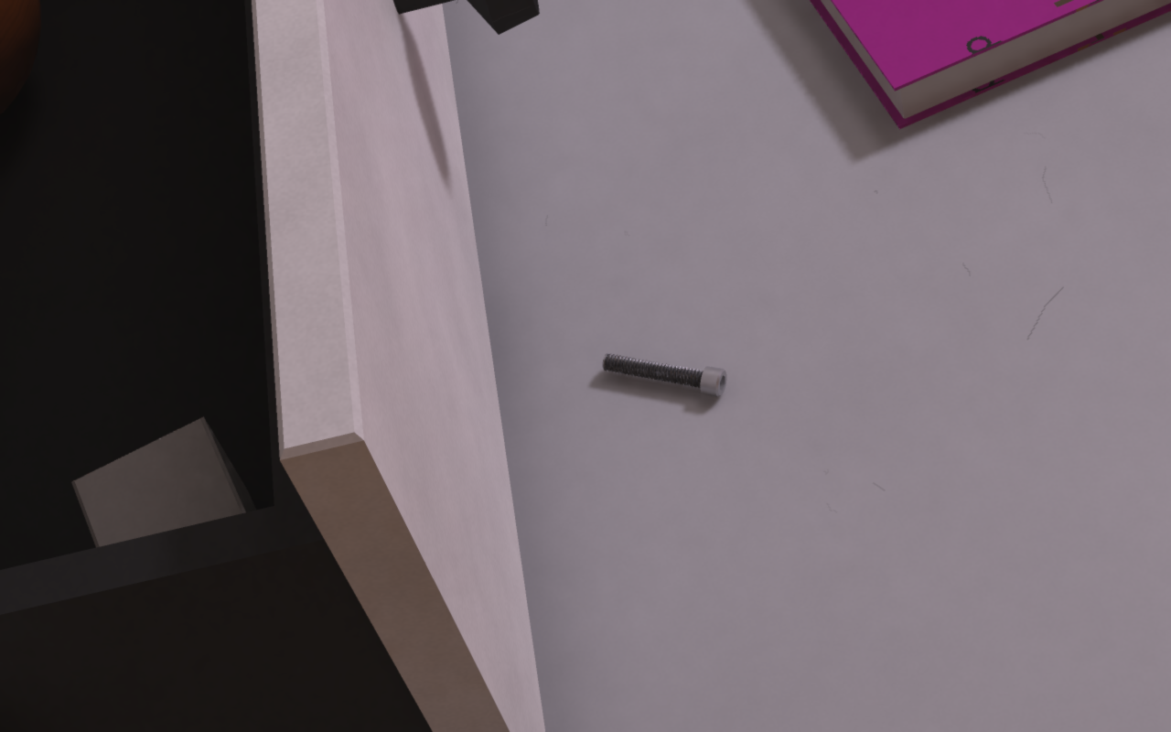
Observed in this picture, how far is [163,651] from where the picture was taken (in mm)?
334

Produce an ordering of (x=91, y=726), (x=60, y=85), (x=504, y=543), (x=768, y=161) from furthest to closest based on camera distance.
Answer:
(x=60, y=85) → (x=768, y=161) → (x=504, y=543) → (x=91, y=726)

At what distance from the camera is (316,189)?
0.324 meters

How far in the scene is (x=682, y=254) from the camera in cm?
49.2

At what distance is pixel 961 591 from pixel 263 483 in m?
0.147

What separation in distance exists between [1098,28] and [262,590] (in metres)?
0.270

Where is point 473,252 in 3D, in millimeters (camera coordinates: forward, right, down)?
(476, -25, -25)

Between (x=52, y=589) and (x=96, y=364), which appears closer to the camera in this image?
(x=52, y=589)

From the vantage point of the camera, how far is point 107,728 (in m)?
0.350

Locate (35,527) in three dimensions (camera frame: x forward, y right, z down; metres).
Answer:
(0.461, -0.118, 0.035)

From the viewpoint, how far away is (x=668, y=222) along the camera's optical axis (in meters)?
0.498

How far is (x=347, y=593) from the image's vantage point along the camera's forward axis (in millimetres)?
328

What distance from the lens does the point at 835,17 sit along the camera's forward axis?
0.522 m

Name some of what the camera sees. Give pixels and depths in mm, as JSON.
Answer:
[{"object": "bolt", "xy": [669, 373], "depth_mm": 467}]

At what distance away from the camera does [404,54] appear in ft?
1.438

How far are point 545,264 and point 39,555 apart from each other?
13.1cm

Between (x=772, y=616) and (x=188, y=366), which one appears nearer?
(x=772, y=616)

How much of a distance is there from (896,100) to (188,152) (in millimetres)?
169
